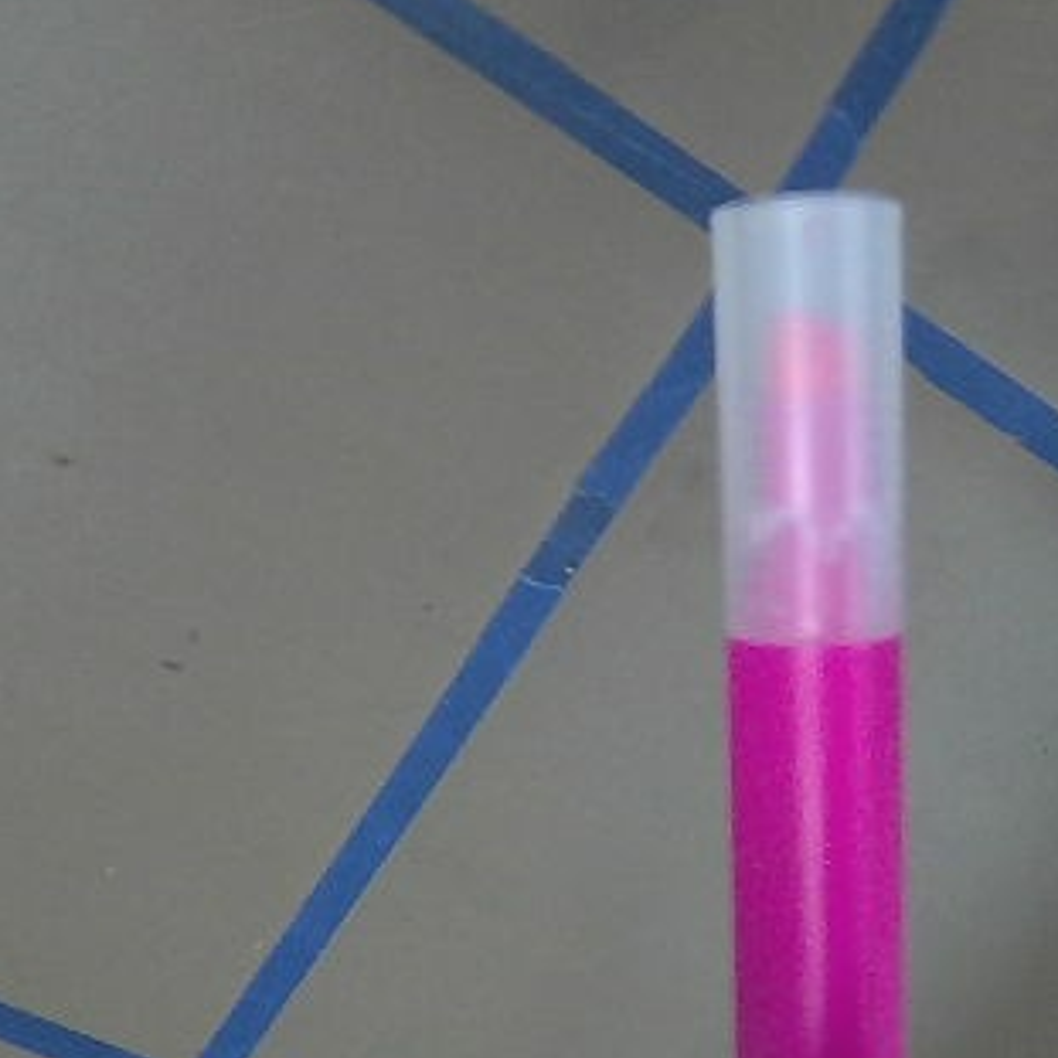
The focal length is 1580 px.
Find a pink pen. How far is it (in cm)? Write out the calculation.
Pixel: (804, 256)
Opposite edges: (736, 871), (899, 870)
Apparent size = √((899 − 736)² + (871 − 870)²) = 163 px
True size ≈ 1.5 cm
Depth = focal length × true size ÷ apparent size = 1580 × 1.5 ÷ 163 = 14.5 cm
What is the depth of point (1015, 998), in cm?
41.4
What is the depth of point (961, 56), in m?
0.302
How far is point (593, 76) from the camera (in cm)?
29.3
